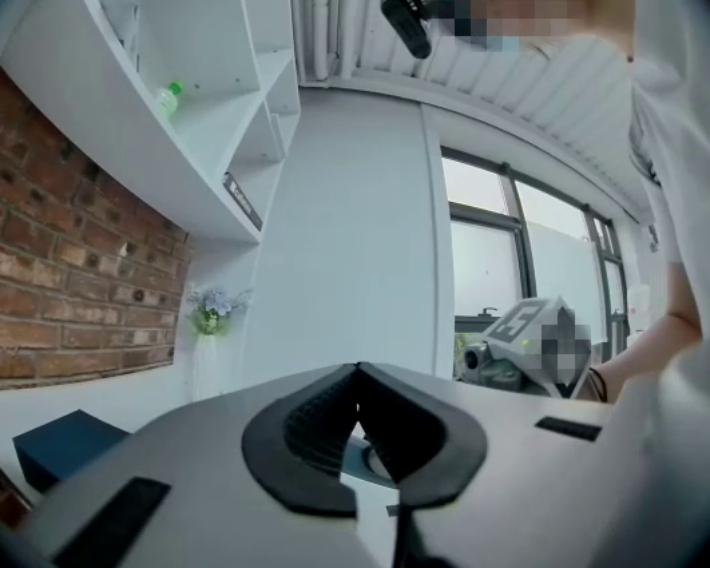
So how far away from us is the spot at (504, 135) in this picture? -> around 1.285 metres
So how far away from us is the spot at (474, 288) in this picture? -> around 1.290 metres
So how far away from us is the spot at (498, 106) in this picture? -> around 1.203 metres
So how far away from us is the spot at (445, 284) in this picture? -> around 0.960 metres
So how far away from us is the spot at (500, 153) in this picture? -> around 1.468 metres
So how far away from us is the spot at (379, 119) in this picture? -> around 1.144 metres
